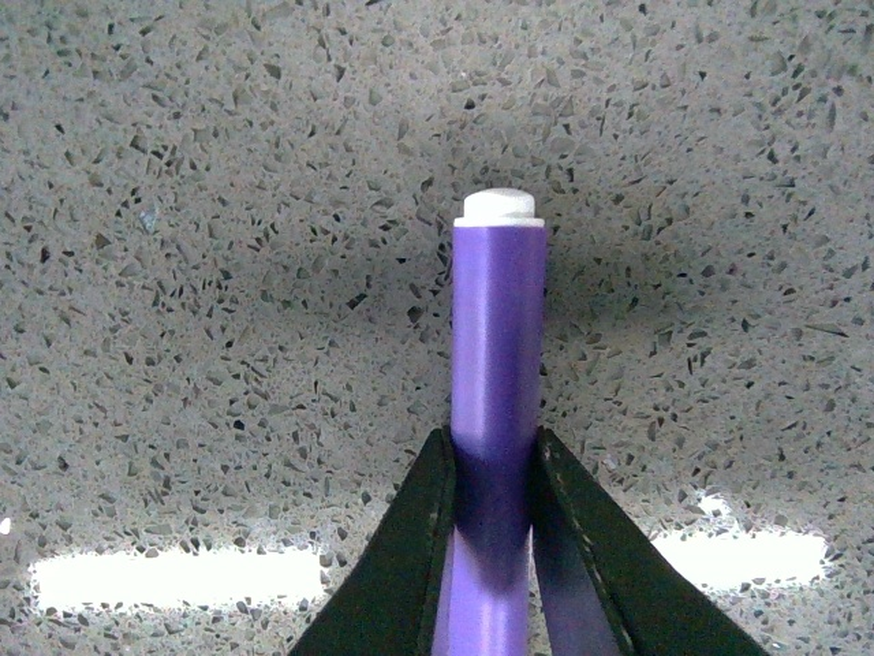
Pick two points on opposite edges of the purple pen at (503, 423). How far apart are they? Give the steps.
Actual span ≈ 1.4 cm
Endpoints: (451, 421), (535, 425)
Span in pixels = sqrt((535 - 451)^2 + (425 - 421)^2) = 84 px
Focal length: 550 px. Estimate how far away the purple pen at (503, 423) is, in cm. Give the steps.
Distance = focal length * actual span / span in pixels = 550 * 1.4 / 84 = 9.2 cm
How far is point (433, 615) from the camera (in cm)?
6.4
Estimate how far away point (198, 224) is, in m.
0.100
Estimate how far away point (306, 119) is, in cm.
9.6
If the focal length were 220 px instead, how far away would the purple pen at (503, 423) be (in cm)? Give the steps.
Distance = focal length * actual span / span in pixels = 220 * 1.4 / 84 = 3.7 cm
